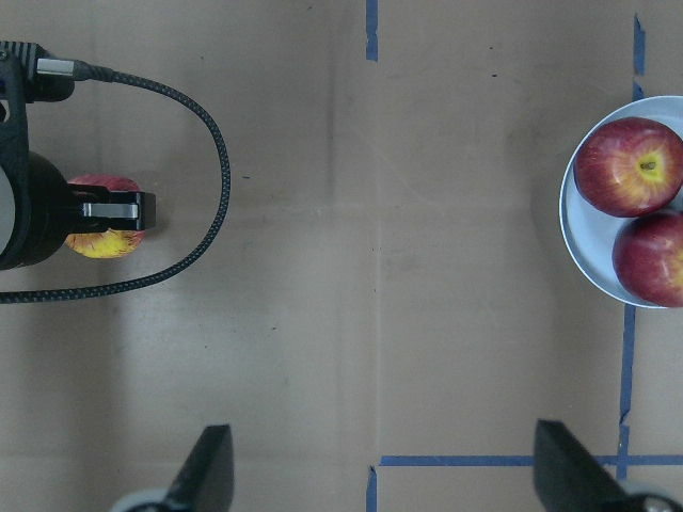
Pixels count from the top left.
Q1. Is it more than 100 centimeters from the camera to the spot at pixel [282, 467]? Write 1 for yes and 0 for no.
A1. 0

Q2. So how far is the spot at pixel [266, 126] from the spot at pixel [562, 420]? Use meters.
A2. 0.389 meters

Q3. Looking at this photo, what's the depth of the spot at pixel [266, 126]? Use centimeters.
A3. 44.8 centimeters

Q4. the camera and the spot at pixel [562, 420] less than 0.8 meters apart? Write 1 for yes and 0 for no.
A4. 1

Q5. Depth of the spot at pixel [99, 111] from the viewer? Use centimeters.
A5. 45.0 centimeters

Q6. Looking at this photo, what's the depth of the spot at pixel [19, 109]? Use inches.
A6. 9.5 inches

